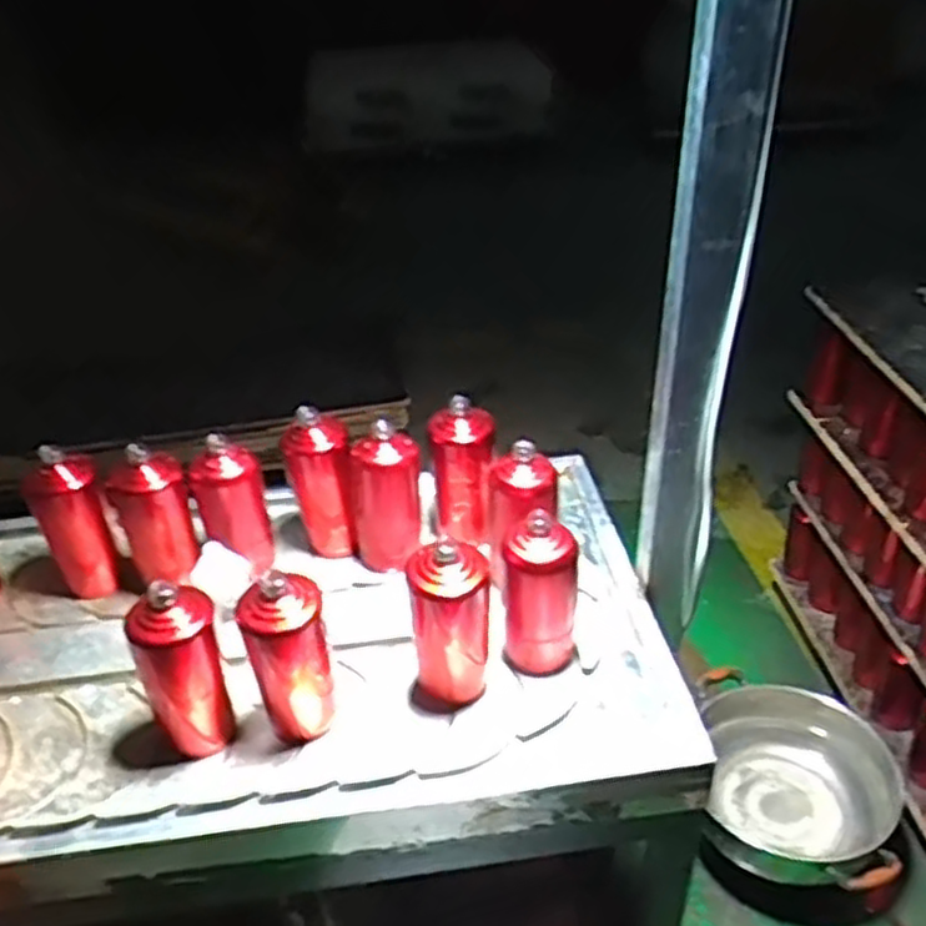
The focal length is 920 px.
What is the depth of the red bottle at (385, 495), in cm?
112.8
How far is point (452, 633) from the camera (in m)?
0.90
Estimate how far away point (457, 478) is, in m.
1.12
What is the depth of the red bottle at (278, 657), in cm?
92.1
